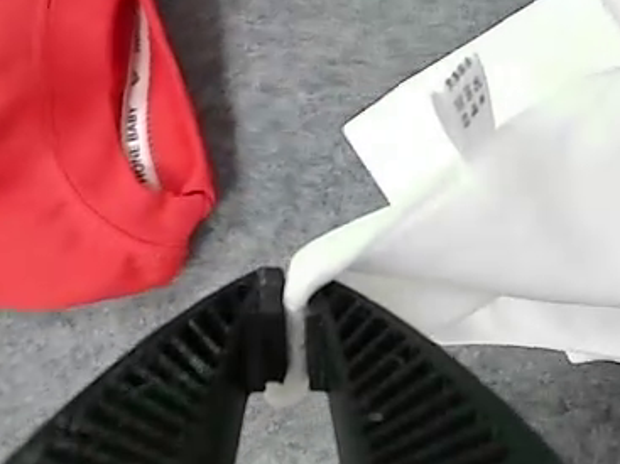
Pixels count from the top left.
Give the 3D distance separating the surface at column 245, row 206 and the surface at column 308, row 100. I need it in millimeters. It comes to 44 mm.
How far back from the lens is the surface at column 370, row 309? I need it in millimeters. It's about 122 mm away.
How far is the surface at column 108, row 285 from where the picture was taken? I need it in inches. Estimated at 10.3 in.
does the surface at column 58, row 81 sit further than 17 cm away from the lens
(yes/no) yes
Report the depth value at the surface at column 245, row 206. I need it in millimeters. Maybe 276 mm.
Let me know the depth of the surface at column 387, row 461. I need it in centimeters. I'd estimate 9.1 cm.
